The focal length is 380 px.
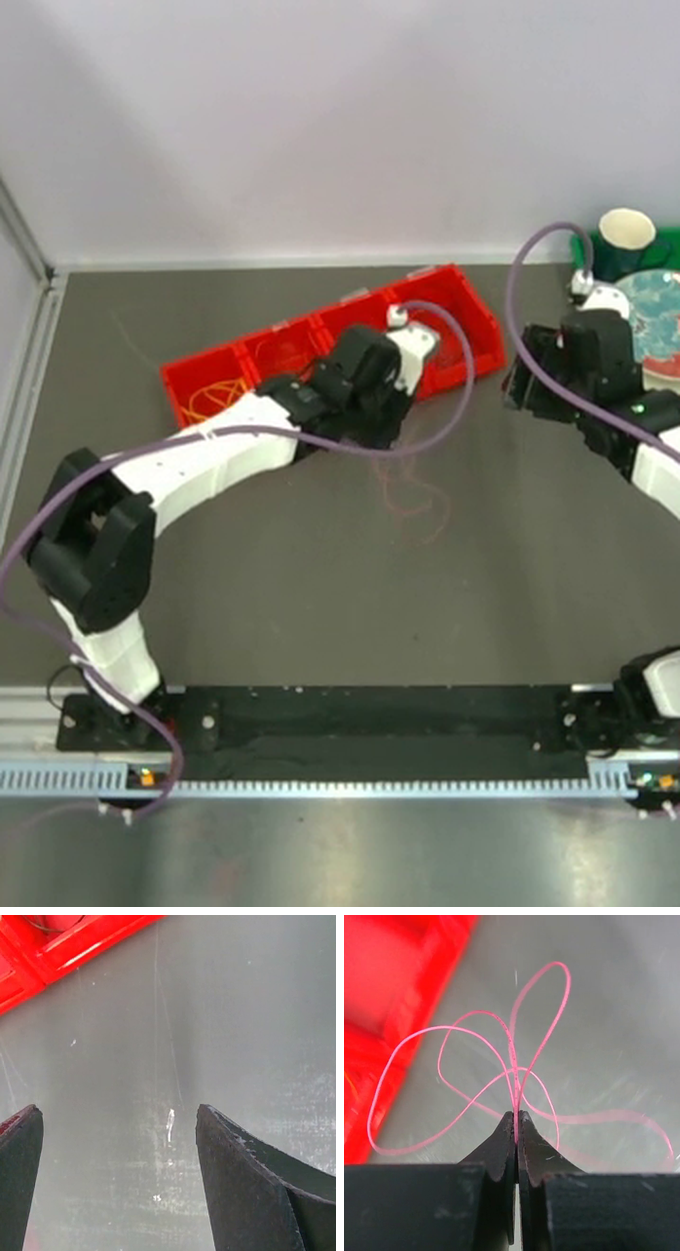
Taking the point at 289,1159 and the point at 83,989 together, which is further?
the point at 83,989

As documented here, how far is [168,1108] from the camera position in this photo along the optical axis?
31.8 centimetres

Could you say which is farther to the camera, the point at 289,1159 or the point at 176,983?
the point at 176,983

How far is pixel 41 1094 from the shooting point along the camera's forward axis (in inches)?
13.25

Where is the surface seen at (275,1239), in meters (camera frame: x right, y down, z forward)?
(0.020, 0.030, 0.076)

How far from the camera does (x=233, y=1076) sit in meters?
0.309

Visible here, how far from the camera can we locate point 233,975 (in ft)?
1.009

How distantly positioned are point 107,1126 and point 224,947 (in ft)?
0.581

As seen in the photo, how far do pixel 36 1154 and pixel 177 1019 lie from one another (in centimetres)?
20.4

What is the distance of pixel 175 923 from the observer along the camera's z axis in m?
0.314

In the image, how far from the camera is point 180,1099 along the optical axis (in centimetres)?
31.6

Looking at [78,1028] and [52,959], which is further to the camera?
[78,1028]

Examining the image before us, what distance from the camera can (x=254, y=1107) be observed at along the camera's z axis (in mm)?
307

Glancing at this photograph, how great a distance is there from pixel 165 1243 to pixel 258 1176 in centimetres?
26.0

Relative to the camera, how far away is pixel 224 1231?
11.3cm

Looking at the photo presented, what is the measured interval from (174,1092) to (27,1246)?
19.5 centimetres

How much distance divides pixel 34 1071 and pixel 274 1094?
0.676 ft

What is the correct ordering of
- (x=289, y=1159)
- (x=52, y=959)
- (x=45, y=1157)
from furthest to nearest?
(x=45, y=1157) > (x=52, y=959) > (x=289, y=1159)

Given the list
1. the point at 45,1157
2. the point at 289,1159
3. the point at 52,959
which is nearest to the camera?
the point at 289,1159

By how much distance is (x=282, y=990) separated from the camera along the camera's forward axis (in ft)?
0.990

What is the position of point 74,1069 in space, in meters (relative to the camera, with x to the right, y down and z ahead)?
(-0.083, -0.012, 0.331)

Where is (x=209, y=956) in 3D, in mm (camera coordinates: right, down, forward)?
(33, -103, 310)

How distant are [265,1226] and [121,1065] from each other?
0.253 meters
